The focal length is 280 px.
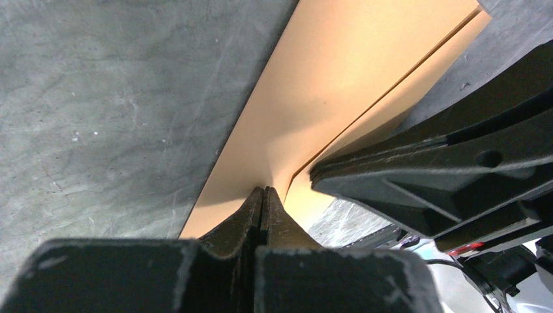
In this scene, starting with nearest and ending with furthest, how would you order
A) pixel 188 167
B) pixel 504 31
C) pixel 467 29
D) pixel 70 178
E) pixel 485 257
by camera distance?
pixel 70 178, pixel 188 167, pixel 467 29, pixel 504 31, pixel 485 257

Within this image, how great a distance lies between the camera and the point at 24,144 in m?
0.076

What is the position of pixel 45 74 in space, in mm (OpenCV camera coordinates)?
(-55, -20, 67)

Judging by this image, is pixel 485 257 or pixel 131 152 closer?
pixel 131 152

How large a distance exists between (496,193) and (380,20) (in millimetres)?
101

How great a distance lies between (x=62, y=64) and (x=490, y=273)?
0.513 metres

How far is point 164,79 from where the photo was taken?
0.270 feet

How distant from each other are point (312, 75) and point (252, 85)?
25 millimetres

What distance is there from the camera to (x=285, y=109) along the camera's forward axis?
0.377 ft

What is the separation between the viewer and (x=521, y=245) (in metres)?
0.390

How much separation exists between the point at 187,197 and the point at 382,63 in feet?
0.345

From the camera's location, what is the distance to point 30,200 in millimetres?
90

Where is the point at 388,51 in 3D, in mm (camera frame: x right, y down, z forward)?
(48, -45, 119)

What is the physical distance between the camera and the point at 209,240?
0.258 feet

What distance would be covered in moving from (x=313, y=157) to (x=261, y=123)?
0.050 metres

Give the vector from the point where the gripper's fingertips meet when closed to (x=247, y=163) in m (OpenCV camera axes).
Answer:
(-0.007, -0.015, -0.021)

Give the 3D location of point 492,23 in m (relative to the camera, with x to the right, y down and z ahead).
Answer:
(0.113, -0.070, 0.145)

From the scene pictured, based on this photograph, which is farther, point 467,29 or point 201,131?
point 467,29

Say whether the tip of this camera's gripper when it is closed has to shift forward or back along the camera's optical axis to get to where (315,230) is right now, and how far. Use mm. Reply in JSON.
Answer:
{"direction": "forward", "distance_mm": 99}

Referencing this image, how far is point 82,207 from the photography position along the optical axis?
0.334 feet

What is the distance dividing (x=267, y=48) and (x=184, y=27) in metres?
0.028

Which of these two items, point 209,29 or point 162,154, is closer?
point 209,29

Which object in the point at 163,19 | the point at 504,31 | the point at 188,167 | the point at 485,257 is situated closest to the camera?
the point at 163,19

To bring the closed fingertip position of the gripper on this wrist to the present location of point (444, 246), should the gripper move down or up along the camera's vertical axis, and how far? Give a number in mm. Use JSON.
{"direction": "down", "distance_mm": 34}

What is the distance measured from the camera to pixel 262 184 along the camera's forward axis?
14.7cm

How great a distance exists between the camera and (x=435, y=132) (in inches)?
5.32

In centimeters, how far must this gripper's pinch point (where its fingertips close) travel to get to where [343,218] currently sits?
13.6
